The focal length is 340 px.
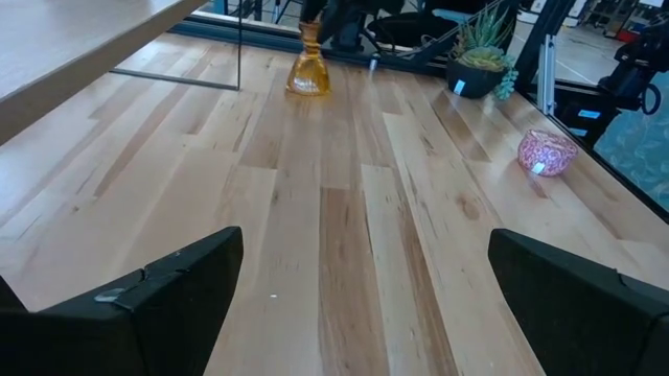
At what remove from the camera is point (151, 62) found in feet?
1.64

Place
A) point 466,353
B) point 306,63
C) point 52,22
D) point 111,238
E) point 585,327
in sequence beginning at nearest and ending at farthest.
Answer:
point 585,327 → point 52,22 → point 466,353 → point 111,238 → point 306,63

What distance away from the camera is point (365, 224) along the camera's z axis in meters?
0.30

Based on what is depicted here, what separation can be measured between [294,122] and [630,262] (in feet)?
1.27

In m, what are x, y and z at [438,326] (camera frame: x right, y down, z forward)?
(0.071, 0.093, 0.234)

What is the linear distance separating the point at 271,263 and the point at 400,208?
140 mm

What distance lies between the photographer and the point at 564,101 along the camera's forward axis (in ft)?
2.35

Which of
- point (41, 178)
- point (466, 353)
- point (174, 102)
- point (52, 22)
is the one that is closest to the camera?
point (52, 22)

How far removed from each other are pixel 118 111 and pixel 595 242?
1.737ft

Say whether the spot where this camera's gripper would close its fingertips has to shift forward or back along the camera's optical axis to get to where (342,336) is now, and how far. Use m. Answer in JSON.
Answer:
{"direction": "forward", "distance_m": 0.107}

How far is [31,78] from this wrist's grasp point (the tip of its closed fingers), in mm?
127

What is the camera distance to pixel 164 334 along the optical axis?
2.66 inches

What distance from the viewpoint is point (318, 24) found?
0.46 meters

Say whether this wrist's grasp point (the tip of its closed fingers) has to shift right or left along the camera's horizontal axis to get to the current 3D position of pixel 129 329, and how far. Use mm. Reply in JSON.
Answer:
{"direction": "left", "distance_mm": 46}

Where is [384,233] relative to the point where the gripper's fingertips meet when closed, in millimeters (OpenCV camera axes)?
(31, 17, 188)

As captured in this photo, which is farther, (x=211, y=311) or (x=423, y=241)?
(x=423, y=241)

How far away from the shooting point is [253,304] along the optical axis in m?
0.22

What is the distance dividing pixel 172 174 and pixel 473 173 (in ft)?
1.07

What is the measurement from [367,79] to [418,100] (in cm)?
10.1

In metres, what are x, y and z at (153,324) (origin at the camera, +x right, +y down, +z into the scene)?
(-0.035, 0.025, 0.064)

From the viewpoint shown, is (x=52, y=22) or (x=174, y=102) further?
(x=174, y=102)

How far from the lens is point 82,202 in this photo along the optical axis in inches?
10.48

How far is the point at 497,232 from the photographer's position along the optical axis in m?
0.10

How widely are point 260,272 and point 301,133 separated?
211mm

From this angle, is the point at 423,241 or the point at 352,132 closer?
the point at 423,241

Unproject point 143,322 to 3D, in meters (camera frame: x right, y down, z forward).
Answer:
(-0.035, 0.024, 0.061)

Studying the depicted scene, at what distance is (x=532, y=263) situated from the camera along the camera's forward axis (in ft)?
0.28
